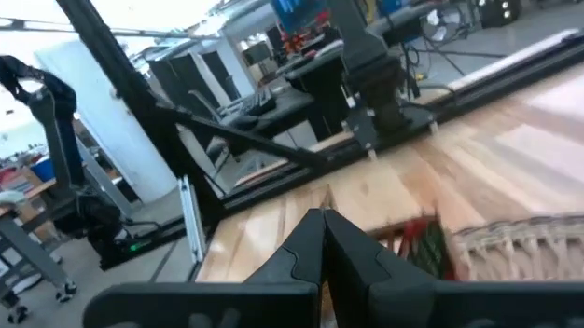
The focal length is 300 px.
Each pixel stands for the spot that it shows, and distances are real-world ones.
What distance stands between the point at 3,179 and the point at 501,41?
5.474 meters

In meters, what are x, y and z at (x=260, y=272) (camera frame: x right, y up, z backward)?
(-0.007, -0.023, -0.063)

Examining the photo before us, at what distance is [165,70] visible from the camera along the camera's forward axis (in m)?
3.635

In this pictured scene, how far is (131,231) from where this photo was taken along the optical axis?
0.644 metres

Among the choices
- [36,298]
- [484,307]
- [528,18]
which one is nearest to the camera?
[484,307]

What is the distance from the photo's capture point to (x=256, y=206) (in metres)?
0.561

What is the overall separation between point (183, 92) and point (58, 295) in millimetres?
2475

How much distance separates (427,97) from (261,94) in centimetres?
69.9

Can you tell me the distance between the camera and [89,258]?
350.4 centimetres

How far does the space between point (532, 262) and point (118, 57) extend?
56.8cm

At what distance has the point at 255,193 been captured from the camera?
0.571m

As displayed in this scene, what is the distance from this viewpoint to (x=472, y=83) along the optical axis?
0.542 m

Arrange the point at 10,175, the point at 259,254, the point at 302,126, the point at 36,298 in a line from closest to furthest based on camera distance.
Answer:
the point at 259,254 → the point at 302,126 → the point at 10,175 → the point at 36,298

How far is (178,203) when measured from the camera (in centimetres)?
383.3

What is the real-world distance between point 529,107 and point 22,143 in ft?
16.169

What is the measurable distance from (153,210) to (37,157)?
4.604 ft

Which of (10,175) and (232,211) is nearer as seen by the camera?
(232,211)

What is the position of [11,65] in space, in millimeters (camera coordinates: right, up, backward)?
(-556, 195, -597)

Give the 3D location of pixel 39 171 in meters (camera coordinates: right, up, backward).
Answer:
(-2.615, -0.082, -3.097)

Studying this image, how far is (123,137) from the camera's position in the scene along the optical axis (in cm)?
414.9

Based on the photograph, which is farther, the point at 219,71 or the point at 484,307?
the point at 219,71

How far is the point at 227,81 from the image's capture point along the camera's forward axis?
4261 millimetres

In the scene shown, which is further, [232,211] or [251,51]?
[251,51]
